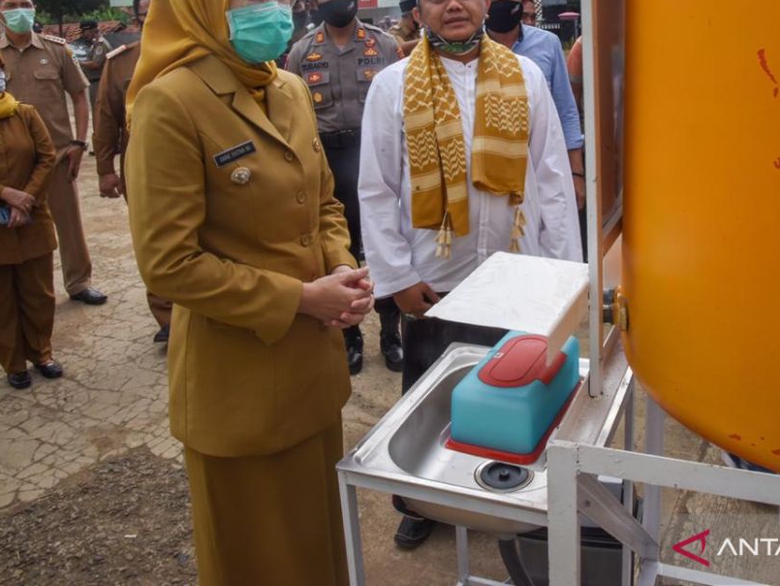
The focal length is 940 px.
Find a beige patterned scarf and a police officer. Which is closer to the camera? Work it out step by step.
Beige patterned scarf: at (450, 146), depth: about 258.1 cm
Police officer: at (341, 111), depth: about 386.8 cm
Compare the depths: 258.1 < 386.8
Closer: beige patterned scarf
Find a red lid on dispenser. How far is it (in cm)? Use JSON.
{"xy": [520, 364], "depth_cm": 181.3}
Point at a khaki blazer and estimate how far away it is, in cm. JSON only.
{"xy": [238, 255], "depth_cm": 201.6}
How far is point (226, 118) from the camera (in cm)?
197.7
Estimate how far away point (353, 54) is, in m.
3.91
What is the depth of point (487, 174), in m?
2.58
